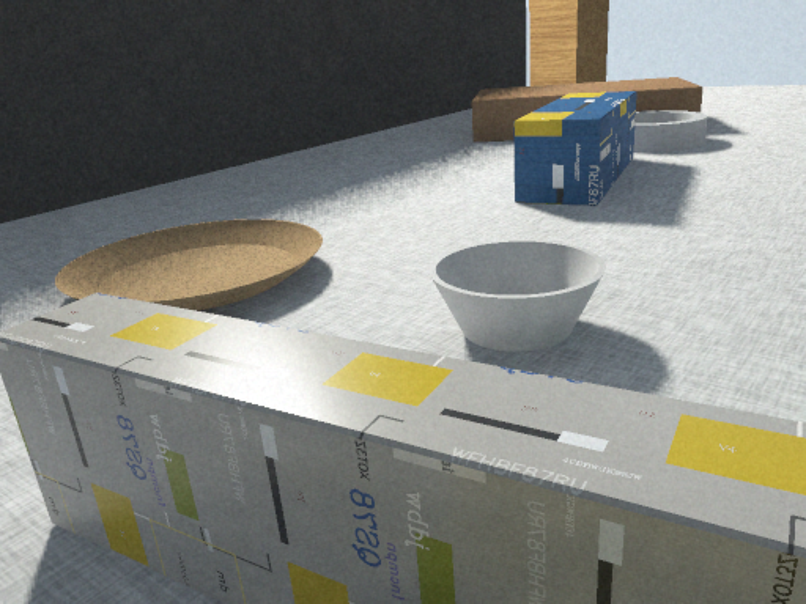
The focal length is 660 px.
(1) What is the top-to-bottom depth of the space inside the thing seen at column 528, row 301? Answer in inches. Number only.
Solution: 0.9
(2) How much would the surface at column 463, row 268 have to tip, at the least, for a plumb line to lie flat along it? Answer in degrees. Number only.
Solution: 25
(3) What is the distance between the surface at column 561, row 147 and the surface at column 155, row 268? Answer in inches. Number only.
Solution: 10.4
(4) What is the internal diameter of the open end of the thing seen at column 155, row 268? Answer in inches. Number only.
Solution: 5.3
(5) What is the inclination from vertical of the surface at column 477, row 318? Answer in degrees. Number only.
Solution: 25
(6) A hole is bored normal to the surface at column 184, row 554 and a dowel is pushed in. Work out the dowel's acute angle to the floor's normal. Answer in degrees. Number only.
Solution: 90
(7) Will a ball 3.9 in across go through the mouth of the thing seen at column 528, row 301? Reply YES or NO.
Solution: NO.
